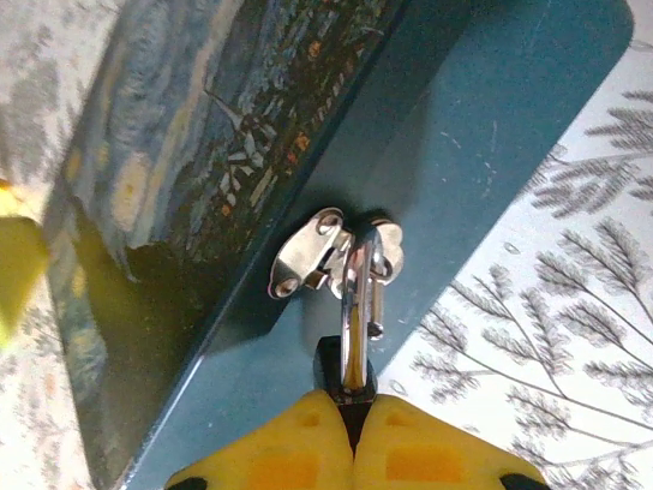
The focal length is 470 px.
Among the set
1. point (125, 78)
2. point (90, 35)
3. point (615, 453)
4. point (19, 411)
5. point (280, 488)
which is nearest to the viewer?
point (280, 488)

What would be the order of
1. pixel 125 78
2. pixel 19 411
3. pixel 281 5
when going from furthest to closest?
pixel 19 411
pixel 125 78
pixel 281 5

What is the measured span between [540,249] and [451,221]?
0.159 feet

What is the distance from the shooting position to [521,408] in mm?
142

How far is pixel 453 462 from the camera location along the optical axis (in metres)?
0.068

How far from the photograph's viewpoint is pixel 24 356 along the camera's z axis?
0.383m

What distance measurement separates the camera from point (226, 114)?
102mm

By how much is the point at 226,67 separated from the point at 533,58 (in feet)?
0.214

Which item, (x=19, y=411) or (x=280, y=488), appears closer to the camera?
(x=280, y=488)

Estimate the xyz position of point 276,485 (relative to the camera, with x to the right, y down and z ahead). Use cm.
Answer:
(-0.8, 3.7, 7.2)

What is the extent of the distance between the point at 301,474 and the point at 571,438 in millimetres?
99

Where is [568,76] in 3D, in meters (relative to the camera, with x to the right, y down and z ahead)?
(0.053, -0.037, 0.100)

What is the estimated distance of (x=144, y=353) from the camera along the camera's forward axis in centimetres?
11.2

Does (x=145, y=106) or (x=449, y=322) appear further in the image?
(x=449, y=322)

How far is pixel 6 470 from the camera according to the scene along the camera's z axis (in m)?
0.389

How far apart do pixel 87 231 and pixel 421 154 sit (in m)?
0.111

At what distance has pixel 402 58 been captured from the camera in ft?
0.246

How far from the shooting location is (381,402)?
0.085 meters

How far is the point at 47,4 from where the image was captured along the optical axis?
405 millimetres

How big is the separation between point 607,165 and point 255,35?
0.104 metres

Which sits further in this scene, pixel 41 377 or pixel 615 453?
pixel 41 377

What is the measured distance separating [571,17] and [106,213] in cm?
13.0

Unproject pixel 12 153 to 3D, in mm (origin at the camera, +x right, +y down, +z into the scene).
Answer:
(-283, -83, 431)
